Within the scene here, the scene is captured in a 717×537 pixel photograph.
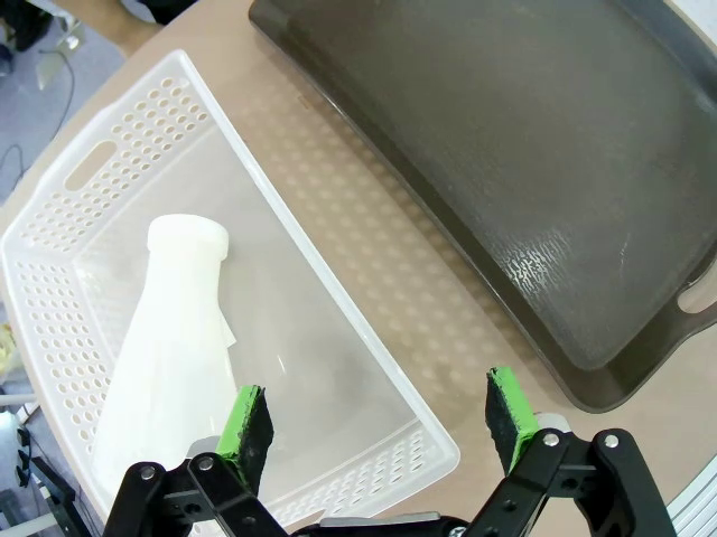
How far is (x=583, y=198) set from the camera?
234 mm

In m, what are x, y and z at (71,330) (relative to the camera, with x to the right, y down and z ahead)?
(-0.222, 0.044, 0.258)

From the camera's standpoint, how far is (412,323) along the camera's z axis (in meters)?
0.25

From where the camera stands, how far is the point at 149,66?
1.024 ft

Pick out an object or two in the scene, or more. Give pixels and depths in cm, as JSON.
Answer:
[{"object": "frosted-white conical flask", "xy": [169, 347], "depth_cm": 19.9}]

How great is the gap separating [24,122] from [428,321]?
2386 millimetres

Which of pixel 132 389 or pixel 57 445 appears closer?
pixel 132 389

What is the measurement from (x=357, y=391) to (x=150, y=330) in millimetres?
129

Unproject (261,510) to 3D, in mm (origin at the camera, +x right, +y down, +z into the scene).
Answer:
(-21, 52, 77)

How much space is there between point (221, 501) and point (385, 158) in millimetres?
223

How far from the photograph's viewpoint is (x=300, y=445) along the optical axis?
9.79 inches

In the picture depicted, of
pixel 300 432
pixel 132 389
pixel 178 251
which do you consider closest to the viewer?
pixel 132 389

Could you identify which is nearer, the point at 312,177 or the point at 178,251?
the point at 178,251

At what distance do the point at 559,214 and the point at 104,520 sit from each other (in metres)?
0.44

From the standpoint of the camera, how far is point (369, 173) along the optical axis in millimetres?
262

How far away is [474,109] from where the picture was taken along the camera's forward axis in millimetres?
253

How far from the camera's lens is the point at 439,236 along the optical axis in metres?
0.25

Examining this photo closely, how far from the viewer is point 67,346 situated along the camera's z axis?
0.25 metres
